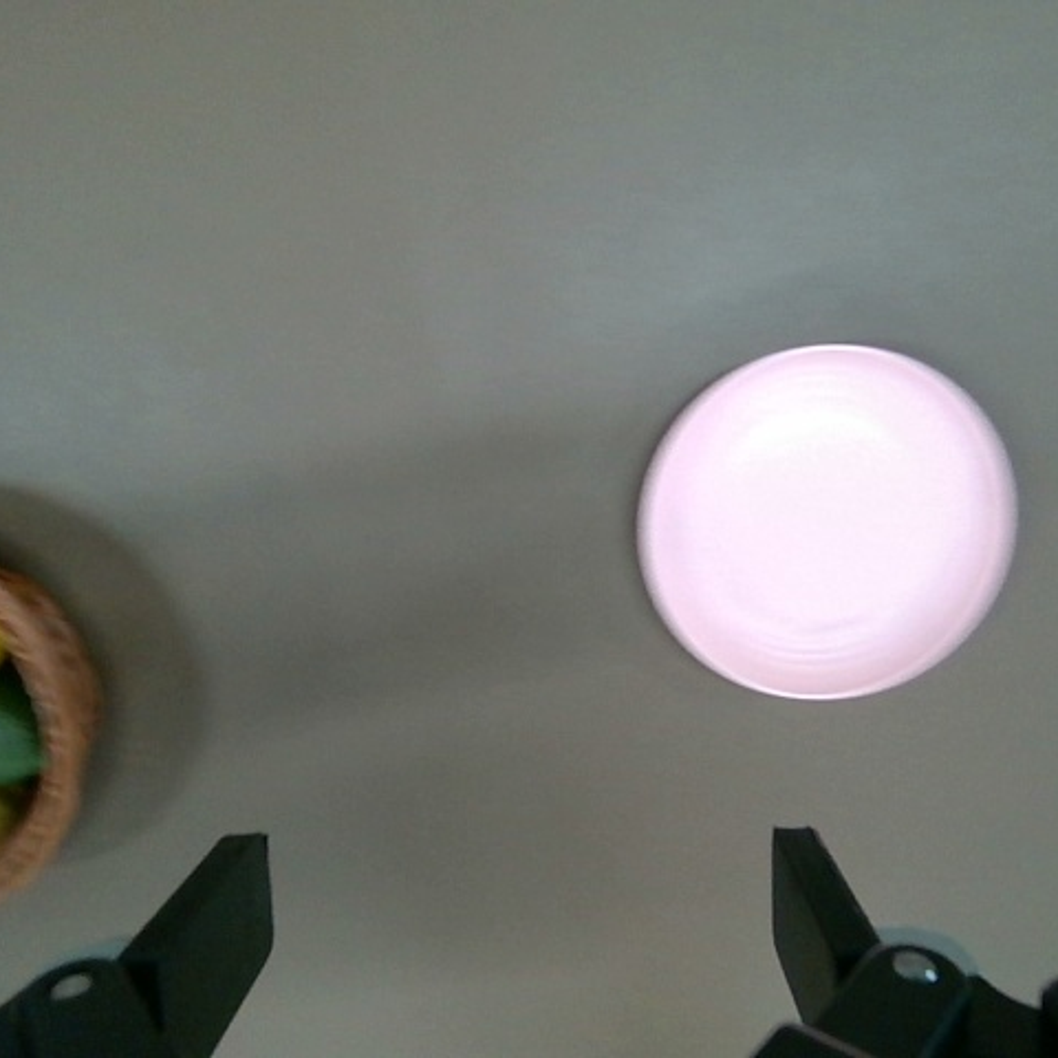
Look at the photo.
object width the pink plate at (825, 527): 205 mm
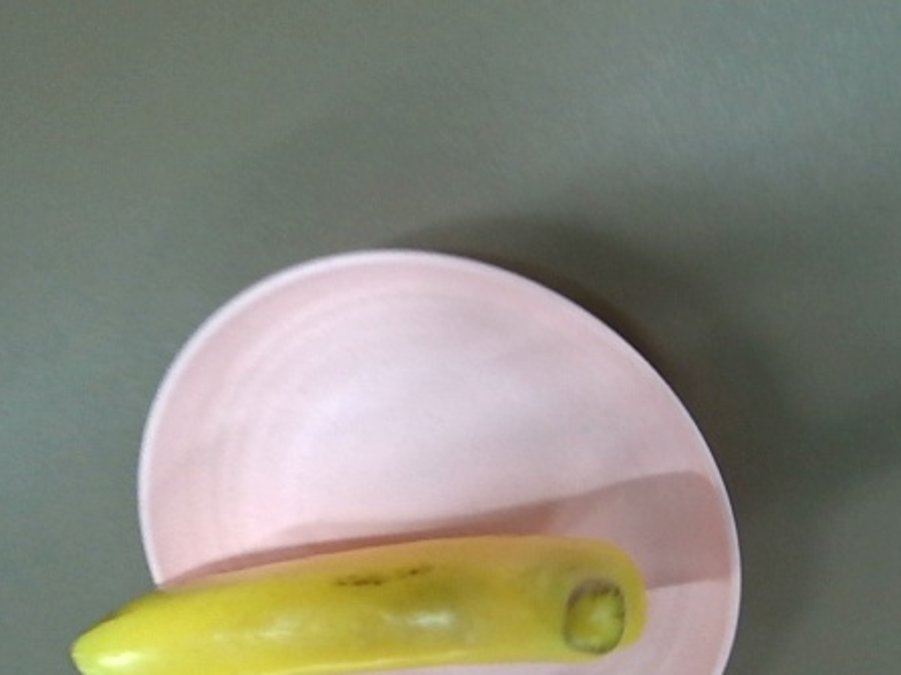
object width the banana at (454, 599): 35 mm
